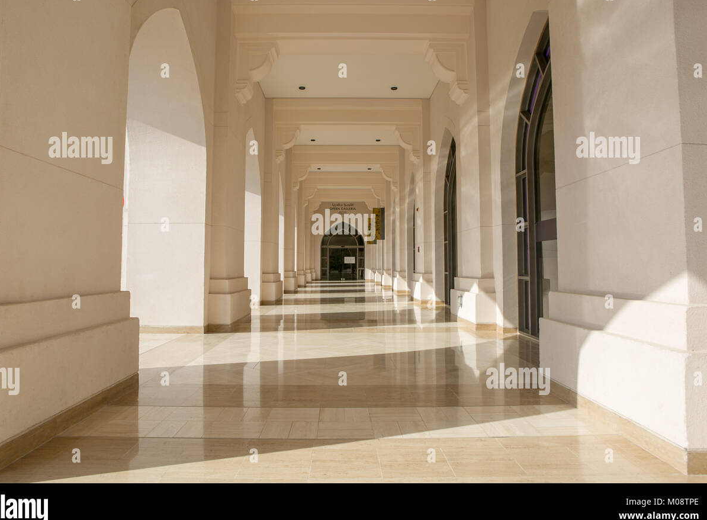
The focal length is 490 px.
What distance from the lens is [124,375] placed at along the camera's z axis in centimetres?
416

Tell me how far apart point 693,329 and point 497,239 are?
5.35 meters

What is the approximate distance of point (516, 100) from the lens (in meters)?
7.43

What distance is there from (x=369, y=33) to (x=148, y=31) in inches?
153

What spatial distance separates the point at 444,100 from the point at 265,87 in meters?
4.54

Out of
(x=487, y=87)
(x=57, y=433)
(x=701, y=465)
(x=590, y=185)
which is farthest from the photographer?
(x=487, y=87)

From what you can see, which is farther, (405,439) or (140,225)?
(140,225)

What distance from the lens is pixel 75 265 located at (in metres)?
3.53

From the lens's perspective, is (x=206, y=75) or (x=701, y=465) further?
(x=206, y=75)

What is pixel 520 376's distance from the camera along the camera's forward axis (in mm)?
4770

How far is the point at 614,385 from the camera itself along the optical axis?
10.6 feet

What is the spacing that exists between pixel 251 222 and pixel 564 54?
33.4ft

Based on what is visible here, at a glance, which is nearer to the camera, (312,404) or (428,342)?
(312,404)

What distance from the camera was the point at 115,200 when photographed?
13.7 ft

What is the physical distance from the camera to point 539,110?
6987 mm

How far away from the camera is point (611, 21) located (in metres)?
3.42

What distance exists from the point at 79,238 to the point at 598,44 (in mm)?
4062

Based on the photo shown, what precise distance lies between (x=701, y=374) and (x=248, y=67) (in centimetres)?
825

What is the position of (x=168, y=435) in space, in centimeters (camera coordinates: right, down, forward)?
(-117, 111, 310)

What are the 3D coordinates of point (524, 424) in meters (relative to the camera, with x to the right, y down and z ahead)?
(1.15, 1.11, 3.36)

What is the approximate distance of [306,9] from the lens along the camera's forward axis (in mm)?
8361

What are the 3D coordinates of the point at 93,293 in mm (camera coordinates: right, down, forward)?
(-2033, 261, 3804)

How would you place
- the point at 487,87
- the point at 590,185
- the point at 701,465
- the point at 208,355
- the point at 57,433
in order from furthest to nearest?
1. the point at 487,87
2. the point at 208,355
3. the point at 590,185
4. the point at 57,433
5. the point at 701,465
